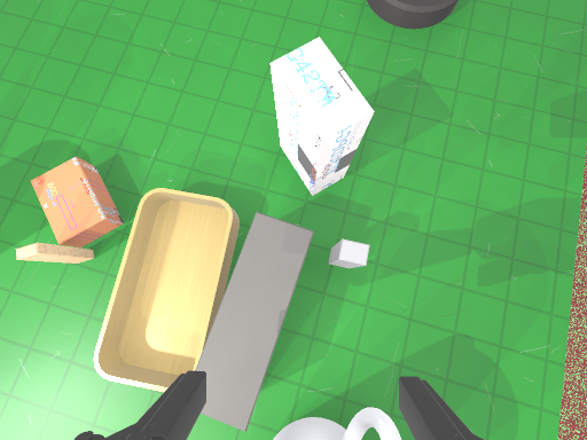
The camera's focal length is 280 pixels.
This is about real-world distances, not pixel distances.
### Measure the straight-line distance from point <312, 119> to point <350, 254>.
7.9 centimetres

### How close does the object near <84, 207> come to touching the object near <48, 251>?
0.5 centimetres

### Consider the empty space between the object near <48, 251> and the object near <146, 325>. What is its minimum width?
3.8 centimetres

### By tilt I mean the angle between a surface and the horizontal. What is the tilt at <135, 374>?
90 deg

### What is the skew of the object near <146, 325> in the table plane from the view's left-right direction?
80 deg

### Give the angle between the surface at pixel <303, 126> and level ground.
90 deg

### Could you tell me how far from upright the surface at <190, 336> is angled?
90 deg

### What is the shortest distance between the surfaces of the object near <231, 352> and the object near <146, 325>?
0.4 centimetres

